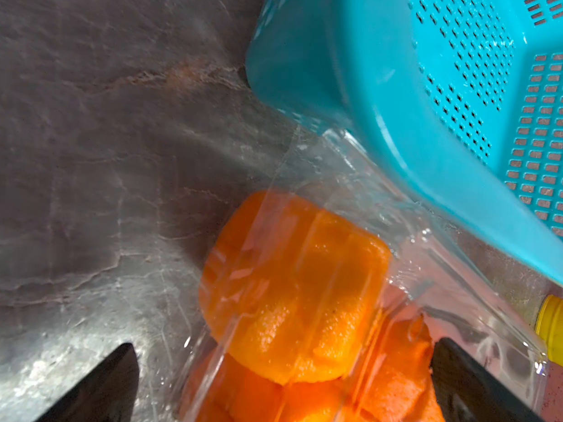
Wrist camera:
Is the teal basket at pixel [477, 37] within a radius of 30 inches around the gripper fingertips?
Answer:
Yes
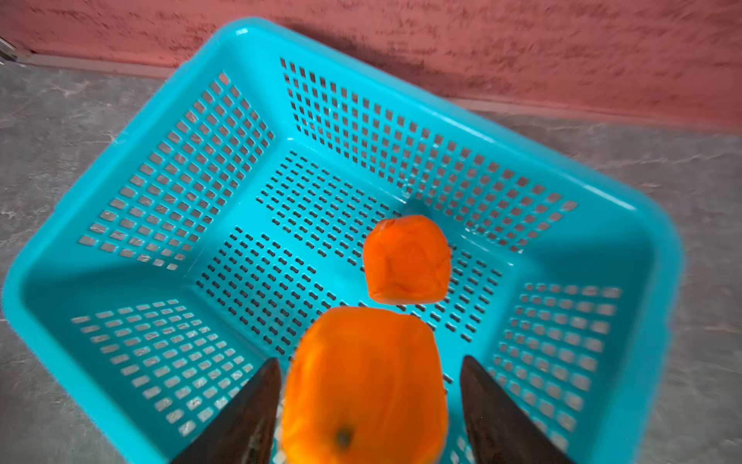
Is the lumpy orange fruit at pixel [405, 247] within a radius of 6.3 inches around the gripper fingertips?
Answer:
Yes
